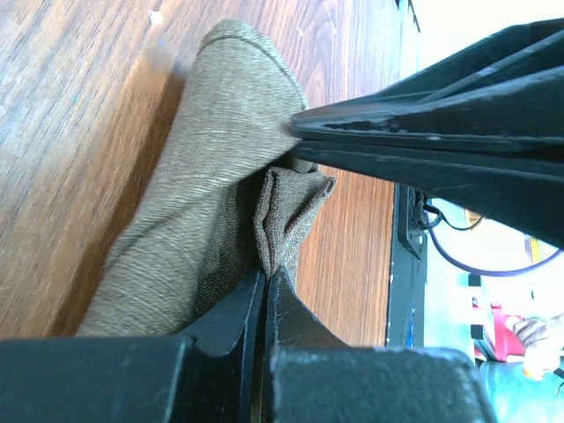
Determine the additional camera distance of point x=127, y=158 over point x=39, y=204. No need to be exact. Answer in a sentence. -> Subtracting the depth of point x=39, y=204 from that of point x=127, y=158 gives 2 cm.
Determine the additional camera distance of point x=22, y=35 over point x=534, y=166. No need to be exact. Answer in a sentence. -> Subtracting the depth of point x=534, y=166 from that of point x=22, y=35 gives 2 cm.
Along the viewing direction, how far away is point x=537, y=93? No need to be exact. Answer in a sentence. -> Looking through the camera, point x=537, y=93 is about 6 cm away.
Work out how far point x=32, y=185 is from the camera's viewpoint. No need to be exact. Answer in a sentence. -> Point x=32, y=185 appears at a camera distance of 9 cm.
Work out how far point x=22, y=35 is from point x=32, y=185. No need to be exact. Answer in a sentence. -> A string stretched from point x=22, y=35 to point x=32, y=185 would measure 4 cm.
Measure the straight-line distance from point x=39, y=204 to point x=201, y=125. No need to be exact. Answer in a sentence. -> A straight line from point x=39, y=204 to point x=201, y=125 would be 5 cm long.
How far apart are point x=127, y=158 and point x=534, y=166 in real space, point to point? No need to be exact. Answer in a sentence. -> The real-world distance between point x=127, y=158 and point x=534, y=166 is approximately 11 cm.
